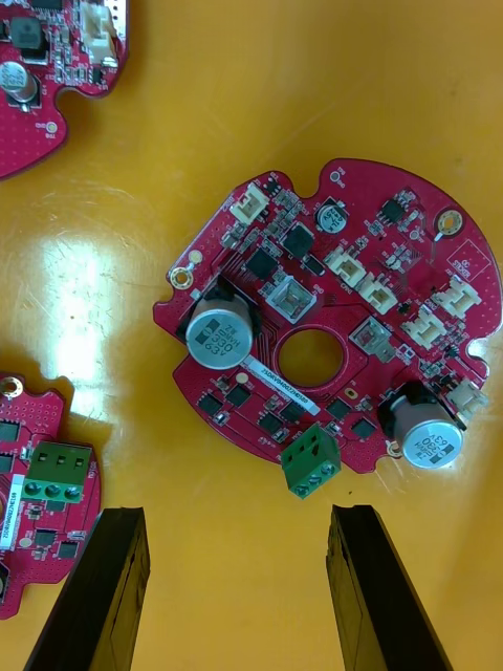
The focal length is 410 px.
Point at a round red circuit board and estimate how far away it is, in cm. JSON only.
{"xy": [413, 241], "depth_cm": 10.3}
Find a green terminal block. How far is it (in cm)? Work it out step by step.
Pixel: (313, 457)
Edges: (287, 479), (335, 440)
Size in the image = √((335 - 287)² + (479 - 440)²) = 62 px
Actual size ≈ 1.8 cm
Depth = focal length × actual size / size in the image = 410 × 1.8 / 62 = 11.9 cm
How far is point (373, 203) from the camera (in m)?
0.101
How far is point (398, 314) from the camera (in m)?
0.110
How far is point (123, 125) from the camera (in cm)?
10.4
